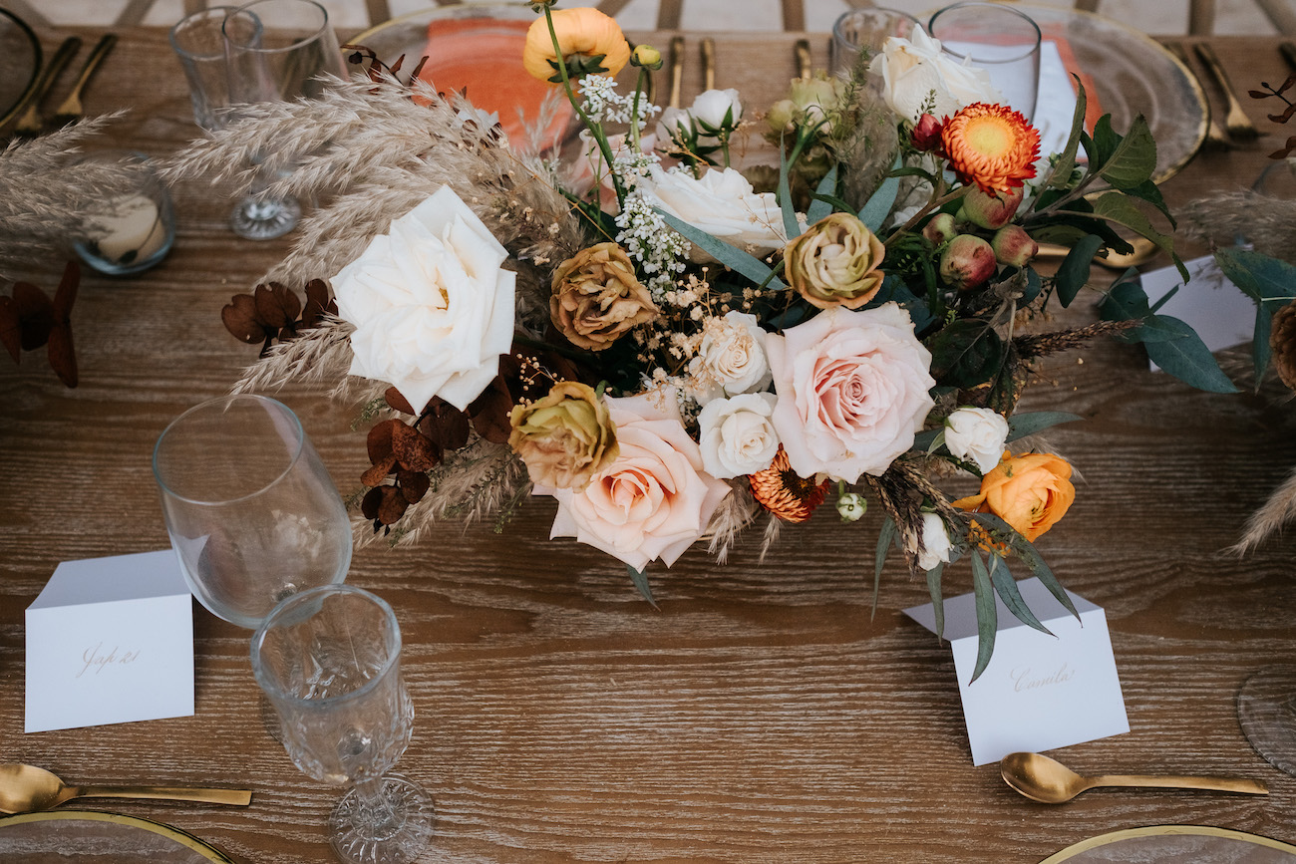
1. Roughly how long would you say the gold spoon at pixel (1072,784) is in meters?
0.135
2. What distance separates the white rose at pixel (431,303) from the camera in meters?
0.600
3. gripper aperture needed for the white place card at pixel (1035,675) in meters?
0.095
